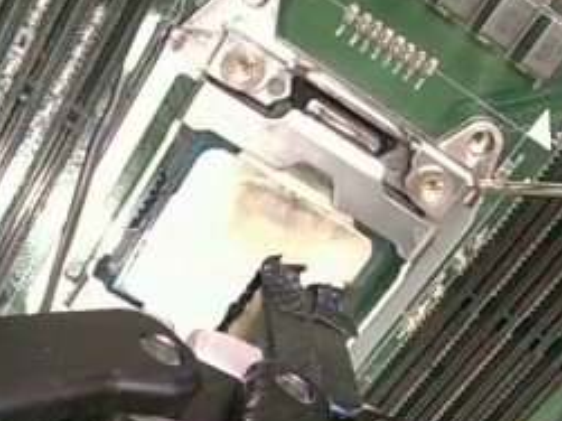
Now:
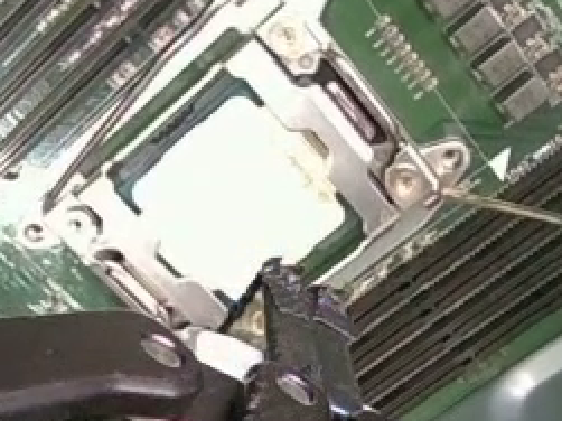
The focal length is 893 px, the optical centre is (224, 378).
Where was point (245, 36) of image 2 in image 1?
[197, 81]
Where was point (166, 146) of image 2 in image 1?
[148, 226]
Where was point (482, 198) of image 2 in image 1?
[528, 182]
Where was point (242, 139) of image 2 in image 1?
[228, 196]
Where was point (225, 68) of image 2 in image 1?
[184, 123]
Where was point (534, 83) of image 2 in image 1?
[555, 28]
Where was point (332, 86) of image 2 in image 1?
[313, 105]
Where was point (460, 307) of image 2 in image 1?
[541, 306]
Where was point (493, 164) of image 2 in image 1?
[533, 133]
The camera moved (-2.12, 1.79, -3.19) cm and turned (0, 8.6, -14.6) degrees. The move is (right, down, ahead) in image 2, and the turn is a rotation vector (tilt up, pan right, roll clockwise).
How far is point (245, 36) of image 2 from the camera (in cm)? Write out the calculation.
Same point in image 1: (197, 81)
Lens distortion: small
Without the rotation = (197, 81) rotated by (0, -8.6, 14.6) degrees = (140, 64)
Shift in x = 140 - 245 = -105 px
Pixels from centre = 140 - 224 = -84 px
Depth = (focal length × move right - pixels from centre × move ahead) / shift = (893 × (-2.12) - (-84) × (-3.19)) / (-105) = (-1893.16 - 267.96) / (-105) = -2161.12 / (-105) = 20.6 cm
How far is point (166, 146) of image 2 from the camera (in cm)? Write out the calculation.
Same point in image 1: (148, 226)
Lens distortion: small
Without the rotation = (148, 226) rotated by (0, -8.6, 14.6) degrees = (54, 191)
Shift in x = 54 - 166 = -112 px
Pixels from centre = 54 - 224 = -170 px
Depth = (focal length × move right - pixels from centre × move ahead) / shift = (893 × (-2.12) - (-170) × (-3.19)) / (-112) = (-1893.16 - 542.3) / (-112) = -2435.46 / (-112) = 21.7 cm
